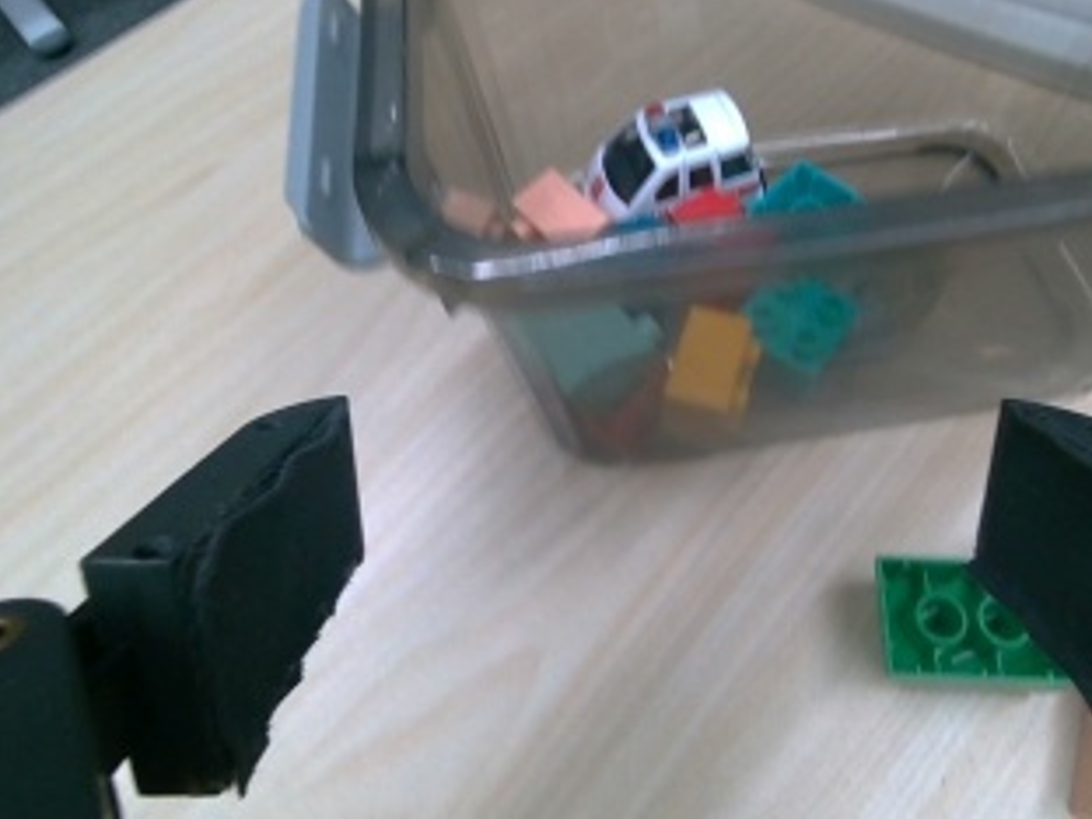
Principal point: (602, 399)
camera frame is x right, y down, z forward. where is the white toy car, in cm?
(2.5, -8.3, 25.5)

